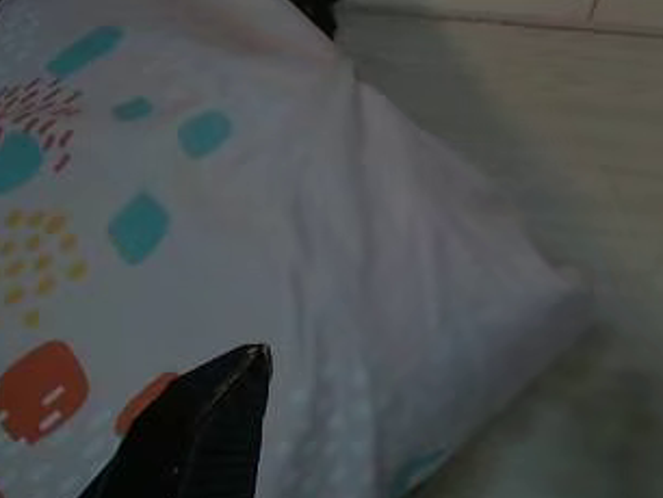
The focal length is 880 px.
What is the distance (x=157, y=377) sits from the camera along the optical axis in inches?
13.19

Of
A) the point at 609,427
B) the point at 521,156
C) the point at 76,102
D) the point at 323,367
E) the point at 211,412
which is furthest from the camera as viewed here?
the point at 521,156

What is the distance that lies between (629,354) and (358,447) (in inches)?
21.88

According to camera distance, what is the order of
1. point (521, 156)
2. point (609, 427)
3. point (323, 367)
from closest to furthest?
1. point (323, 367)
2. point (609, 427)
3. point (521, 156)

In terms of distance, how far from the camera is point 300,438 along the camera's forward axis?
33.3 cm

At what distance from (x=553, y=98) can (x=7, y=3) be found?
65.3 centimetres

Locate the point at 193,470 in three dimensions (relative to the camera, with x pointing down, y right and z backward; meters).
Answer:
(0.021, -0.013, -0.087)

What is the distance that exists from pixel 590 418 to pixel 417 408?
0.51 m

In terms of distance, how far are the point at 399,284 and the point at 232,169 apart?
81 mm

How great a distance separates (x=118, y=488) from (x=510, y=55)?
1.03 metres

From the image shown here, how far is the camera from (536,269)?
38.0 centimetres

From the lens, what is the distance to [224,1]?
0.49 metres

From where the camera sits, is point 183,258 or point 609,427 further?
point 609,427

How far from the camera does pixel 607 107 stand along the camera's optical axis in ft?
3.15

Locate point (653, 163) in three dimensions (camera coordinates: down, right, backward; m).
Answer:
(-0.092, 0.341, -0.907)

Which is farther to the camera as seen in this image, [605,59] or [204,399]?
[605,59]

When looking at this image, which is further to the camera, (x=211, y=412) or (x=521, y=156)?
(x=521, y=156)

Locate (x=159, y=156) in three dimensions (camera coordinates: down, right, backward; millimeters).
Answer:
(-37, -68, -370)

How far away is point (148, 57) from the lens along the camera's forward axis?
0.41 meters

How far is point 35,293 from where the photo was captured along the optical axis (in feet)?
1.17

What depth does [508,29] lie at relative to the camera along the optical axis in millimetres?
1070

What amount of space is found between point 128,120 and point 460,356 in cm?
16.9

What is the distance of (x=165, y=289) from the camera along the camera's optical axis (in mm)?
346
